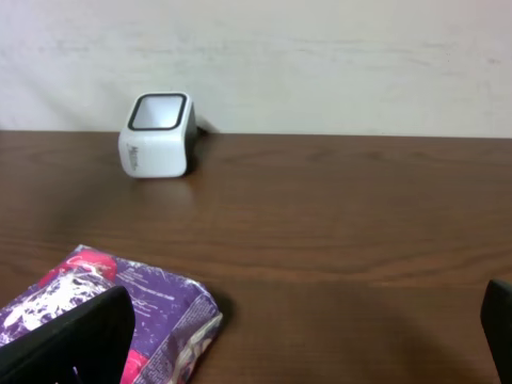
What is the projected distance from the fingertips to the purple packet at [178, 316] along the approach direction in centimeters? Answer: 9.4 centimetres or so.
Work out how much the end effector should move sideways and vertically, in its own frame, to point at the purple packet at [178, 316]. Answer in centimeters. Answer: Move 7.9 centimetres to the left and 9.3 centimetres down.
